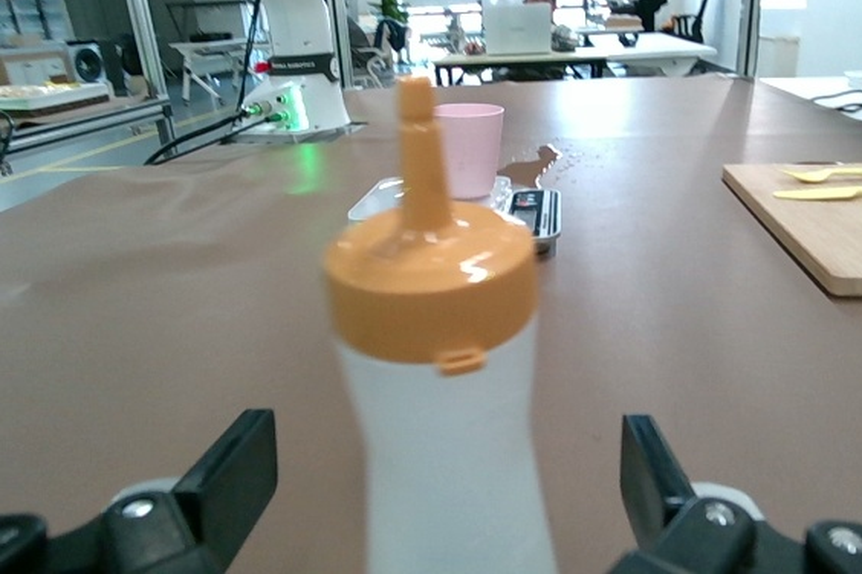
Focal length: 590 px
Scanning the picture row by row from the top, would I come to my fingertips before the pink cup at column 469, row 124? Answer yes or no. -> No.
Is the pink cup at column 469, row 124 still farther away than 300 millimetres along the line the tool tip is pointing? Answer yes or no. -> yes
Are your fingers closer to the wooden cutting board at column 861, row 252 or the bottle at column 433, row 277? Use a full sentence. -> Among the wooden cutting board at column 861, row 252 and the bottle at column 433, row 277, the end effector's fingertips are closer to the bottle.
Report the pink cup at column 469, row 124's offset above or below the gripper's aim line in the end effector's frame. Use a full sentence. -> Aligning the fingers with the pink cup at column 469, row 124, as seen in the wrist camera, takes a vertical move of 94 millimetres up.
